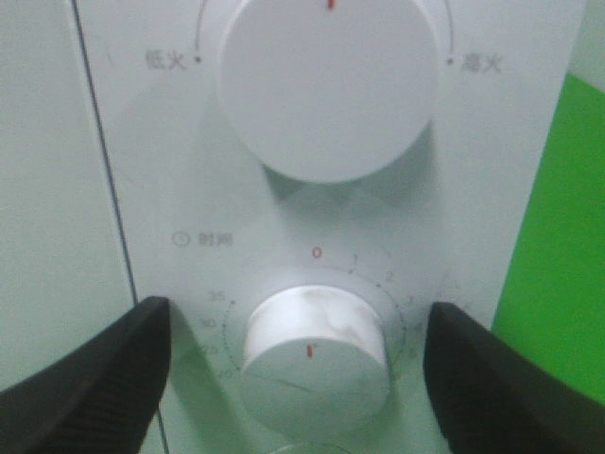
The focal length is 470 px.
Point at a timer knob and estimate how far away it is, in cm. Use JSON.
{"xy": [318, 356], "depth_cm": 10.8}
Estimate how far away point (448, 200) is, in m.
0.11
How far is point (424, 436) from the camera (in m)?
0.15
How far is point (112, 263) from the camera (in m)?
0.12
